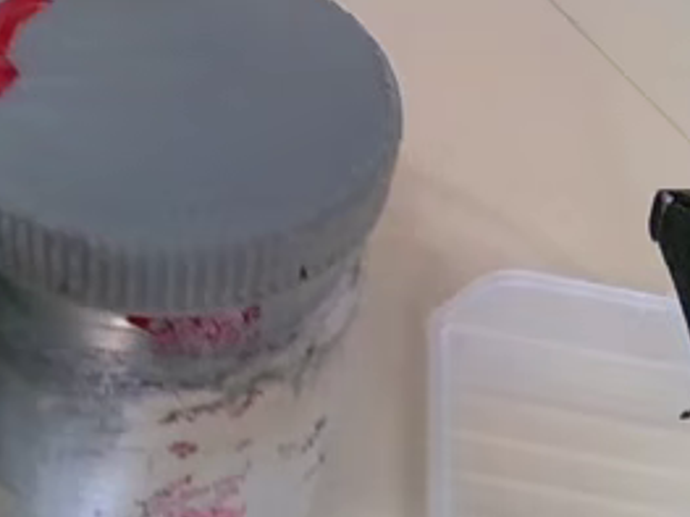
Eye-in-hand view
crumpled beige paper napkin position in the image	not in the image
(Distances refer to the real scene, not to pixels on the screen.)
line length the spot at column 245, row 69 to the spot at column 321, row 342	28 mm
